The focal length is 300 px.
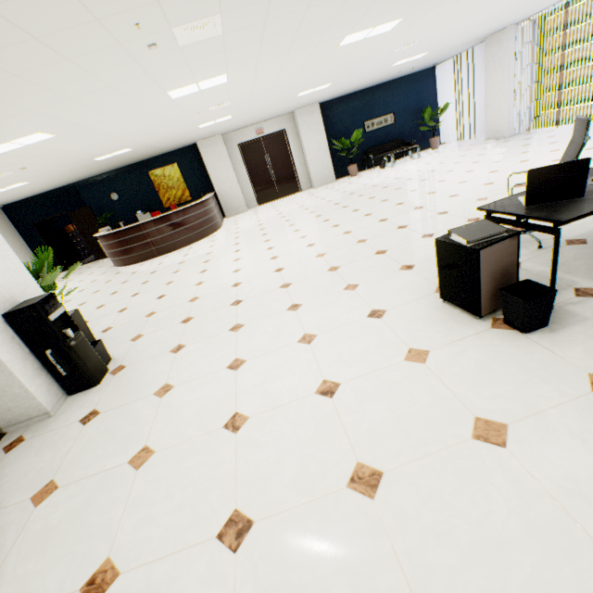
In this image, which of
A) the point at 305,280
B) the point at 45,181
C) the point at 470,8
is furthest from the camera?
the point at 45,181

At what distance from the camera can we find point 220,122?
887cm

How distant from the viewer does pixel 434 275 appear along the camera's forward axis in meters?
3.36

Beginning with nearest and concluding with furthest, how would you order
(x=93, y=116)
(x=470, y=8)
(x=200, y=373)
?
(x=200, y=373), (x=93, y=116), (x=470, y=8)

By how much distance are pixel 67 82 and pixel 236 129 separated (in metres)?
9.27

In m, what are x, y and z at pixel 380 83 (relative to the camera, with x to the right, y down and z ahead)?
(3.42, -8.66, 12.08)

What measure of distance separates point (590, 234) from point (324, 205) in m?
6.48

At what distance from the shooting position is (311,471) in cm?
176

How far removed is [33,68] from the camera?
2.74m

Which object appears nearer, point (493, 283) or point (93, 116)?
point (493, 283)

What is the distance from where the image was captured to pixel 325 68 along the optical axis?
21.0 ft

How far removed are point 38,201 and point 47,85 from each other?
37.0ft

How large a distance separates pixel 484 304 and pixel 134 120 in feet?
21.5

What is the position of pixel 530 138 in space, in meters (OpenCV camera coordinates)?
(6.87, -4.64, 8.71)

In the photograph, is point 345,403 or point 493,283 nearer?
point 345,403

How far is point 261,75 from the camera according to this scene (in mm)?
5387

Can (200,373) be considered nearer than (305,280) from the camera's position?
Yes

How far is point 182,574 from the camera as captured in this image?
1.49m

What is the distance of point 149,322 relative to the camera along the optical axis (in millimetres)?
4605

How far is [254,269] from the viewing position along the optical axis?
545 centimetres

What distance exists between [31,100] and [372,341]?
4.60m

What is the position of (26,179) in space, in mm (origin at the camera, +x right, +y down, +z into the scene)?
(-7085, -3074, 7777)

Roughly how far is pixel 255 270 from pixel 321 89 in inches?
269
